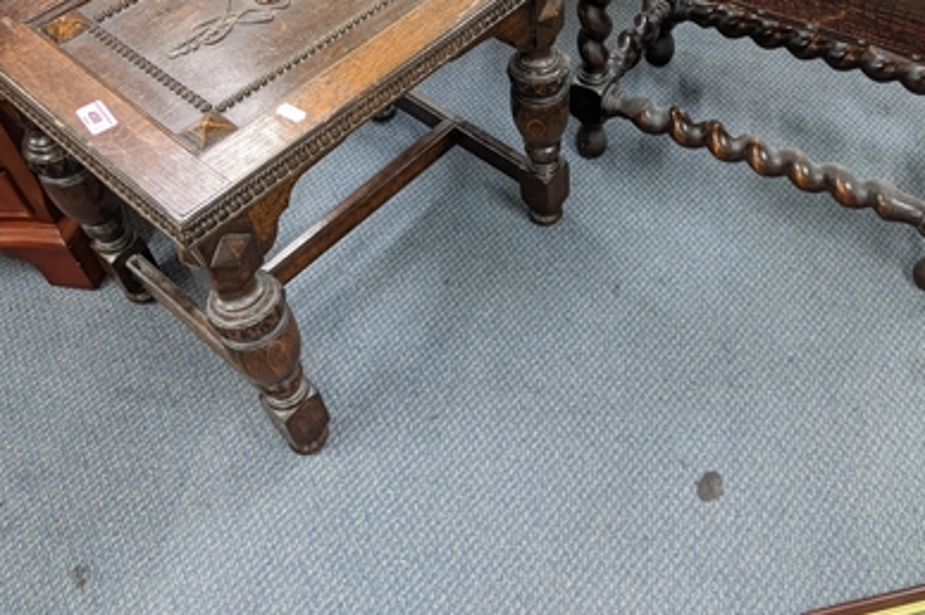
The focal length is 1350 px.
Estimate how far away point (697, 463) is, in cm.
148.9
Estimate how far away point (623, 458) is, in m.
1.49
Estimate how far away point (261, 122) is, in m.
1.23
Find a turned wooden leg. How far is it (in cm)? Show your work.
Location: (261, 325)
Endpoints: (230, 225), (303, 454)
Apparent span = √((303 - 230)² + (454 - 225)²) = 240 px
True span ≈ 22.9 cm
Depth = focal length × true span / apparent span = 1350 × 22.9 / 240 = 128.8 cm
